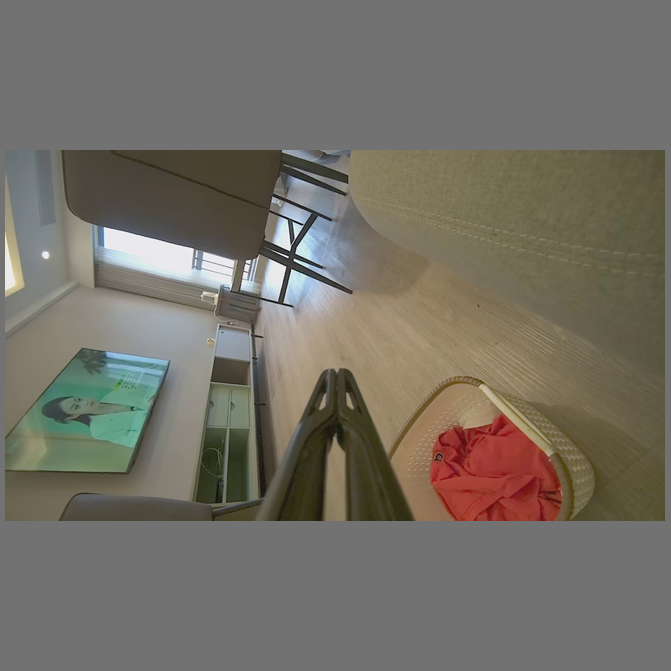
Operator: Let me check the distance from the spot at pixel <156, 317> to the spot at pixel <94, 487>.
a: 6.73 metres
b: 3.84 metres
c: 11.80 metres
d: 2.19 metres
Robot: d: 2.19 metres
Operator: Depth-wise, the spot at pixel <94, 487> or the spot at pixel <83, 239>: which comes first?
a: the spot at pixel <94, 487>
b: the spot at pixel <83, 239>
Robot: a: the spot at pixel <94, 487>
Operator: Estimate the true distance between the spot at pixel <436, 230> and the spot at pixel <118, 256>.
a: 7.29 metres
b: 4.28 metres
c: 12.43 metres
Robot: b: 4.28 metres
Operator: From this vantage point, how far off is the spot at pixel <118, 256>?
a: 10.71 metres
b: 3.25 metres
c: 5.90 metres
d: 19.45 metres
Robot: b: 3.25 metres
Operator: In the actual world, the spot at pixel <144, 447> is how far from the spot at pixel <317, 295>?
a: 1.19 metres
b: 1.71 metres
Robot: b: 1.71 metres
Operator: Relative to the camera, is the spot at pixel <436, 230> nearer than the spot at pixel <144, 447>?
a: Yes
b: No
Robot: a: Yes
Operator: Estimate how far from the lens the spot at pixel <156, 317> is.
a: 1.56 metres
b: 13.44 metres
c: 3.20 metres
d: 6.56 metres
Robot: c: 3.20 metres
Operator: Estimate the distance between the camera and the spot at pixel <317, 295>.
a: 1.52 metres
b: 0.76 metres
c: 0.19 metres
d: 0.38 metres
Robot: a: 1.52 metres
